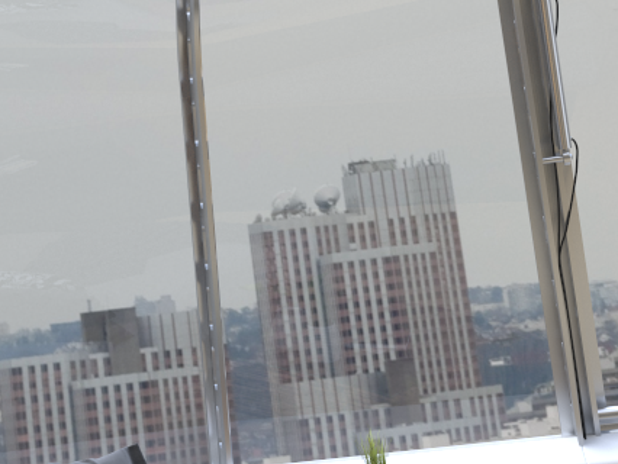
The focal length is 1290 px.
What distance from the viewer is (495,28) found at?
5927 millimetres

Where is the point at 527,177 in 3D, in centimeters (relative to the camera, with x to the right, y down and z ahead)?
(99, -25, 600)

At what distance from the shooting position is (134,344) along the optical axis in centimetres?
617

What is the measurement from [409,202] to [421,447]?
1.20 meters

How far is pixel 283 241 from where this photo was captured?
6214 mm

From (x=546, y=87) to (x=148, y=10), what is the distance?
1.83 meters

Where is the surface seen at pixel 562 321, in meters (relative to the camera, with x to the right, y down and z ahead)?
(1.11, 0.39, 5.82)

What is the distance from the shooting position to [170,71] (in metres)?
6.06

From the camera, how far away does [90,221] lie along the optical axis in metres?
6.00

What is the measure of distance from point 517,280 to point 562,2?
51.0 inches

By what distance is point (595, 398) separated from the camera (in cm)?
596

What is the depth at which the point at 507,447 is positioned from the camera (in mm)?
6027

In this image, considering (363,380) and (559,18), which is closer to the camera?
(559,18)

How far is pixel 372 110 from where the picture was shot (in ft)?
19.9

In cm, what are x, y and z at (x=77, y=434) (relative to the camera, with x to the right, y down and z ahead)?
(-111, 97, 611)

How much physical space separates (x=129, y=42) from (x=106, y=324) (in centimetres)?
134

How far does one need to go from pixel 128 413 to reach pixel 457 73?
2.25m

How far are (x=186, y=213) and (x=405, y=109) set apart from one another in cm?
116

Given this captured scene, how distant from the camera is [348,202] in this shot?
6144 millimetres
